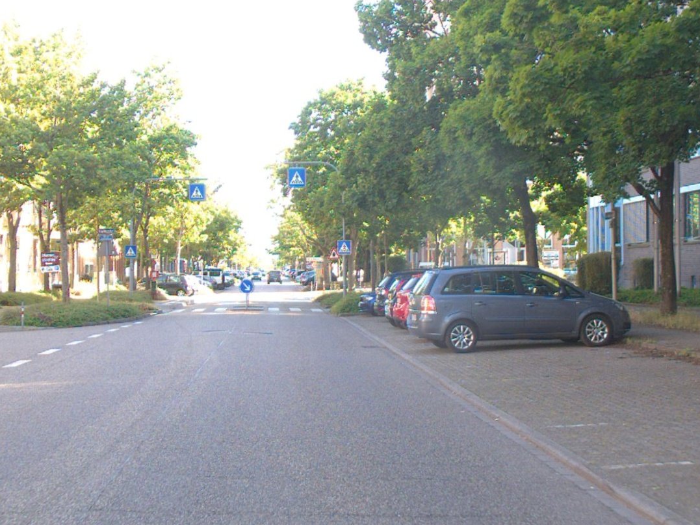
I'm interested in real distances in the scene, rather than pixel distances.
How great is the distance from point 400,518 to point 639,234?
160 feet

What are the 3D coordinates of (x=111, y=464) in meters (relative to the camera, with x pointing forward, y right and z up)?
(8.66, -1.99, -1.60)

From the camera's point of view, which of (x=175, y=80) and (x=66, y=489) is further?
(x=175, y=80)

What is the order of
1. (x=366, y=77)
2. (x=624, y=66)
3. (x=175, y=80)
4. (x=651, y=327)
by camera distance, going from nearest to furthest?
1. (x=624, y=66)
2. (x=651, y=327)
3. (x=175, y=80)
4. (x=366, y=77)

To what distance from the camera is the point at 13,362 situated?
20.6 m

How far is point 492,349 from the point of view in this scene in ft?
68.5

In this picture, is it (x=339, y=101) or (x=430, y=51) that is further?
(x=339, y=101)

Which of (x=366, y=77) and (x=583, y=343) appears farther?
(x=366, y=77)

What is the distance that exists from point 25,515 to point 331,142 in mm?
60587

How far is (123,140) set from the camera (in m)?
39.9

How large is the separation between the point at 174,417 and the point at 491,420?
138 inches

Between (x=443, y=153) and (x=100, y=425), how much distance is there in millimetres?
22906

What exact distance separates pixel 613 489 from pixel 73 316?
30.8m

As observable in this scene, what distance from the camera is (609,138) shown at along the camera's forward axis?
22561 mm

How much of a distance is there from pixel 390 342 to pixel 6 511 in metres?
18.0

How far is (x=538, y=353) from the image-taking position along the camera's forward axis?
63.9 feet

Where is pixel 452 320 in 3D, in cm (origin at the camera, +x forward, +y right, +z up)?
(2040, 197, -107)

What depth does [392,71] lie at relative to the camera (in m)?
36.4

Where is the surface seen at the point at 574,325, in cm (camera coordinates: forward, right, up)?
(2079, 440, -117)

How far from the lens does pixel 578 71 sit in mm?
15758

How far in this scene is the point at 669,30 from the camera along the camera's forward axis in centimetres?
1565

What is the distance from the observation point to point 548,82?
15.7 meters

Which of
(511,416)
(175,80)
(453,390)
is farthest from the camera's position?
(175,80)
